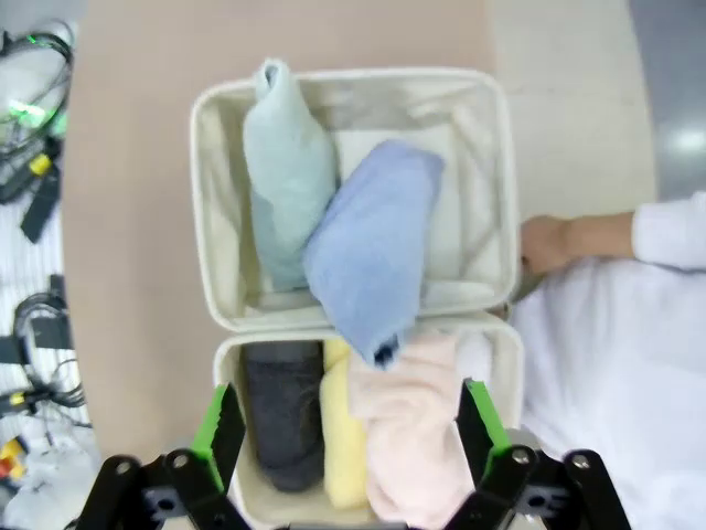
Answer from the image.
Estimate how far from the lens the dark grey roll at 285,412 is.
I'd estimate 15.7 in.

Estimate how far from the lens the spot at pixel 360,36 is.
I'd estimate 16.9 in.

Estimate how far from the lens the spot at pixel 609,147 is.
I'd estimate 49.9 in.

Estimate how far from the lens the spot at pixel 279,139 is.
I'd estimate 10.8 in.

Estimate how far from the lens the spot at pixel 393,244 is.
I'd estimate 12.2 in.

Estimate how far from the lens the spot at pixel 569,182 is.
I'd estimate 50.5 in.

Depth to the spot at pixel 25,337, please.
About 24.6 in.

how far away is the spot at pixel 94,78 from the camera in this shot
I'd estimate 17.2 in.

